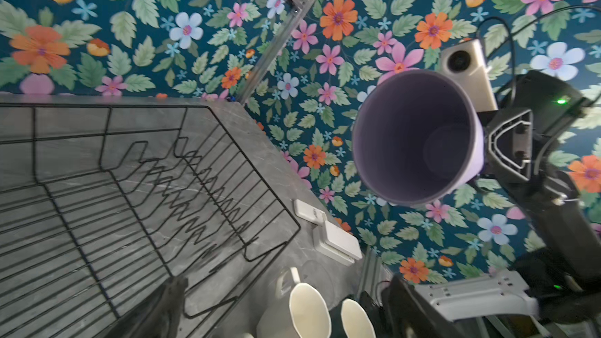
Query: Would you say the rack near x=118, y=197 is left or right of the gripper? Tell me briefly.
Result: It's left for the rack near x=118, y=197.
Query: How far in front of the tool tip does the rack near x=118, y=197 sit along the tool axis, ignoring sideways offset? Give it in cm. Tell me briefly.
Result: 26.2 cm along the approach axis.
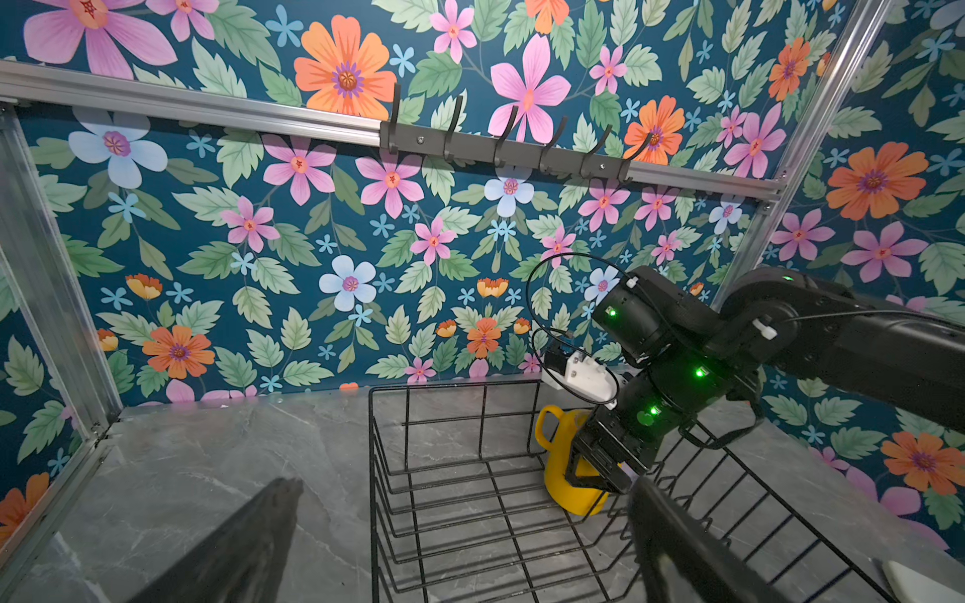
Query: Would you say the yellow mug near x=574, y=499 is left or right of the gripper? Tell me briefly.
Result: It's right for the yellow mug near x=574, y=499.
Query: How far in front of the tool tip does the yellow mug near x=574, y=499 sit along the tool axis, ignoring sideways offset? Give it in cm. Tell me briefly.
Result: 21.0 cm along the approach axis.
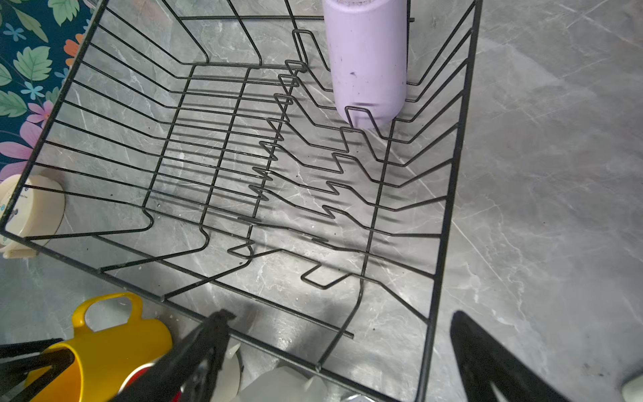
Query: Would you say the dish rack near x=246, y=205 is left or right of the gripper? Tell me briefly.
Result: It's left for the dish rack near x=246, y=205.
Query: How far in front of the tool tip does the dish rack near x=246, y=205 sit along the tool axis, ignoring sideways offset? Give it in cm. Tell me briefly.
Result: 21.5 cm along the approach axis.
